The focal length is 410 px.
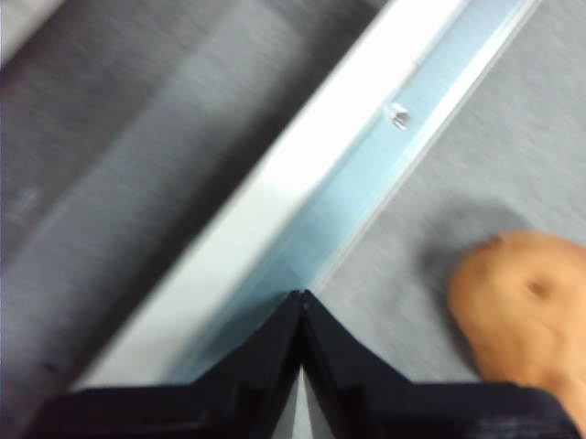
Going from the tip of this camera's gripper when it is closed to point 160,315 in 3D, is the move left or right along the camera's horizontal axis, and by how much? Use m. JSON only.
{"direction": "left", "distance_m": 0.044}

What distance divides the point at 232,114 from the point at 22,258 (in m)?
0.104

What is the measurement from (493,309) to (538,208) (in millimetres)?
74

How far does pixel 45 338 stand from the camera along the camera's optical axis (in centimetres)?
16.8

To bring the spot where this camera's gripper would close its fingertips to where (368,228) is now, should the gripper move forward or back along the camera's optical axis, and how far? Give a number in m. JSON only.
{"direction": "forward", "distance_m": 0.065}

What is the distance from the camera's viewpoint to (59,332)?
0.169 meters

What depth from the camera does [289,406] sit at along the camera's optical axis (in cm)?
10.2

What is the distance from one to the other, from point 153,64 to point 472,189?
0.504 ft

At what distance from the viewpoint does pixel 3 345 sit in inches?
6.54

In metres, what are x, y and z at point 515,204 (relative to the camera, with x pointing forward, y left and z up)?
(0.198, -0.102, 0.008)

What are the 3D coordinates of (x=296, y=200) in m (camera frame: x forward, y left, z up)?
(0.137, 0.001, 0.006)

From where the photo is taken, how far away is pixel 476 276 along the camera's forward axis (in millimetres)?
159

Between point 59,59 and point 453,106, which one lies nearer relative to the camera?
point 453,106

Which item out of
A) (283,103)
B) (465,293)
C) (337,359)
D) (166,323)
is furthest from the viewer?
(283,103)

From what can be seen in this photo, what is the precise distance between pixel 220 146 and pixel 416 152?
8.5 cm

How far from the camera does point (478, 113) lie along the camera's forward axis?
198mm

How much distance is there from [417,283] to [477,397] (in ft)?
0.457

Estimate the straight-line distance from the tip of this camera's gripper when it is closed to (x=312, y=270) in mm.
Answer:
18

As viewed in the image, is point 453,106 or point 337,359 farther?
point 453,106

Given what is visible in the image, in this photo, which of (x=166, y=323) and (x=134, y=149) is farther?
(x=134, y=149)

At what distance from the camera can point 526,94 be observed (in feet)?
0.660

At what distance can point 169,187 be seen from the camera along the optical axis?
177 mm

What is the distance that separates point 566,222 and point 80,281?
22.2 centimetres

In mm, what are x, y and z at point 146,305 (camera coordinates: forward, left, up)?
(130, 47, -27)

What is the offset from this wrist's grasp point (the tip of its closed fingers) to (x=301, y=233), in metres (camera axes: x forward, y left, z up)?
(0.012, 0.000, 0.025)

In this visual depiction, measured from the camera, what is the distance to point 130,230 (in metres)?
0.175

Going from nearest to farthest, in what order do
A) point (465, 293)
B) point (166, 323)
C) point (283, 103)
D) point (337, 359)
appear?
point (337, 359), point (166, 323), point (465, 293), point (283, 103)
